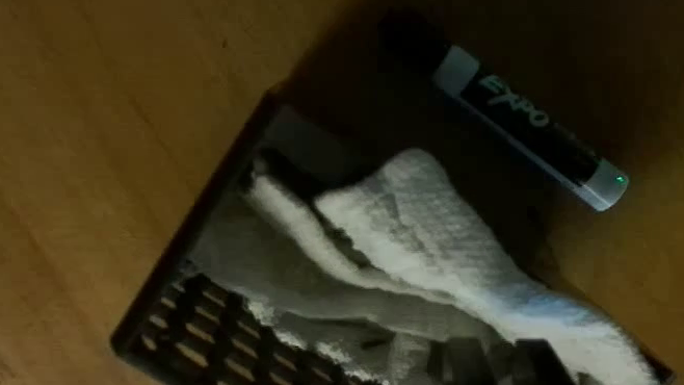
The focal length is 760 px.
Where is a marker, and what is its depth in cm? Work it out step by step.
Location: (431, 55)
Edge pixels: (384, 17), (619, 198)
Apparent span = sqrt((619 - 384)^2 + (198 - 17)^2) = 297 px
Physical span ≈ 12.0 cm
Depth = focal length * physical span / apparent span = 760 * 12.0 / 297 = 30.7 cm
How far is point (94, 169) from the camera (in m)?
0.32
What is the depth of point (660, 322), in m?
0.35
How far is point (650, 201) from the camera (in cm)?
33.4
